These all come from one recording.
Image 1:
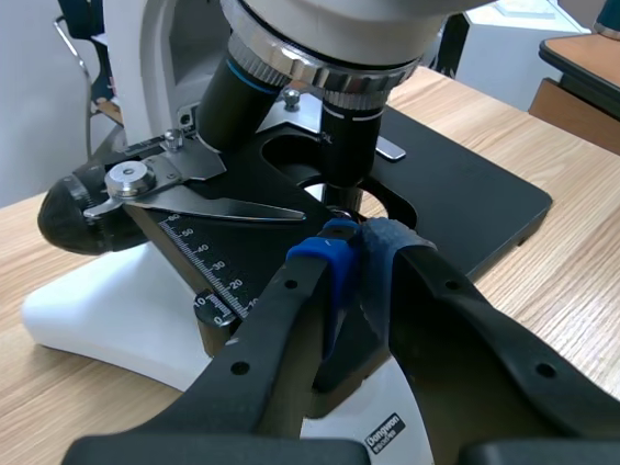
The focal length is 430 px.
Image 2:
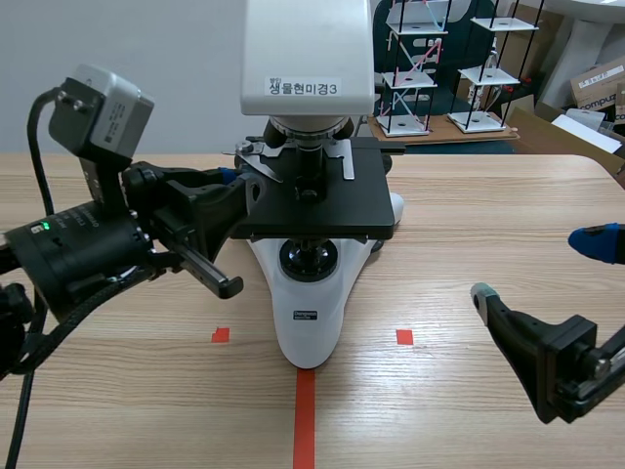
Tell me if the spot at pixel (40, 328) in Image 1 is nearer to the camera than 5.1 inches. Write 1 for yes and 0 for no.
0
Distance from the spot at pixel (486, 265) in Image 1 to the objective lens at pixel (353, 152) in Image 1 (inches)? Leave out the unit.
2.6
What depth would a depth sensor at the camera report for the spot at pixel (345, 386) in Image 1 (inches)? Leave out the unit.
4.8
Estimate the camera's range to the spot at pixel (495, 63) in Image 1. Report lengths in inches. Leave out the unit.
62.6
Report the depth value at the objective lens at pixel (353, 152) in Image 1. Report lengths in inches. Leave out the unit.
6.5
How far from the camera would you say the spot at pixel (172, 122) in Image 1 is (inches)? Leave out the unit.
8.3
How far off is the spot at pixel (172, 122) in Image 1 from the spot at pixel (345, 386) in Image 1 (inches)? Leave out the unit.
6.0
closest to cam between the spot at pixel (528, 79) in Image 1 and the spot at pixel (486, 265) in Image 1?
spot at pixel (486, 265) in Image 1
